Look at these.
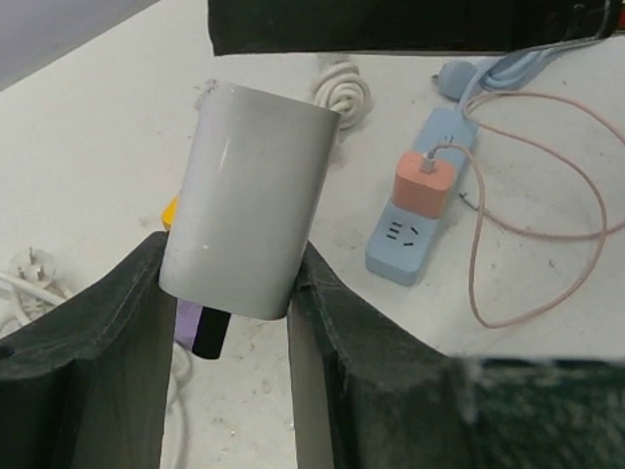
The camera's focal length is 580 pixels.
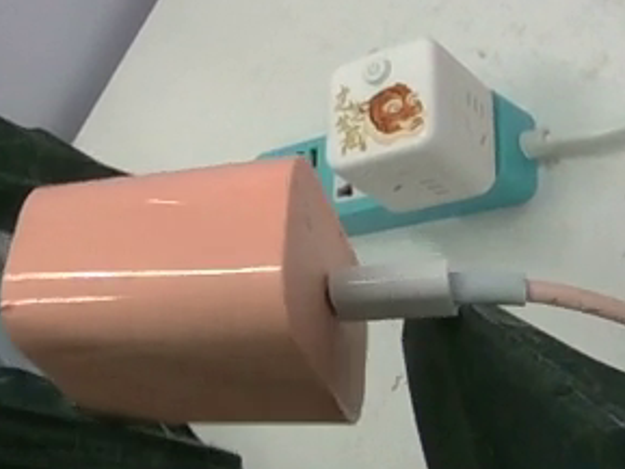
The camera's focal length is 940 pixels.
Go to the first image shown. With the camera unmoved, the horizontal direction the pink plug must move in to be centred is left.
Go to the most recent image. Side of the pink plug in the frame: left.
